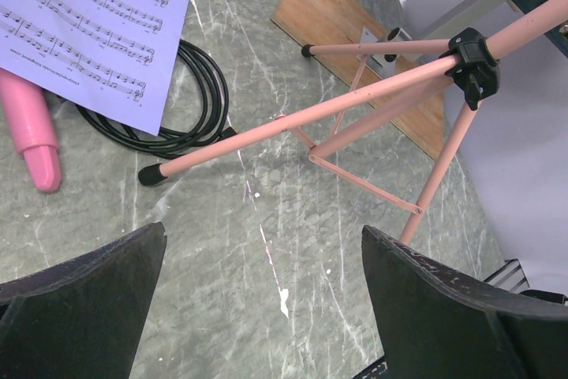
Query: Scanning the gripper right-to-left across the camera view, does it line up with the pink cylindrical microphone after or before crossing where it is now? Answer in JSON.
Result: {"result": "after"}
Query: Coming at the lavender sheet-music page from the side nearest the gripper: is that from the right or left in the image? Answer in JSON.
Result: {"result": "right"}
